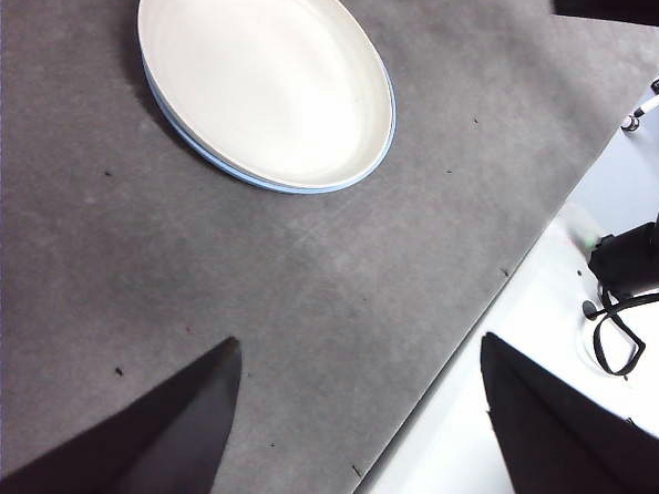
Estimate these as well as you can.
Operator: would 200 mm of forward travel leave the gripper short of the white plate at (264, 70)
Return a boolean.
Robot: True
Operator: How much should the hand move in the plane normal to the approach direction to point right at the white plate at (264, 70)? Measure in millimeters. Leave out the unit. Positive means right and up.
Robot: (-80, 49)
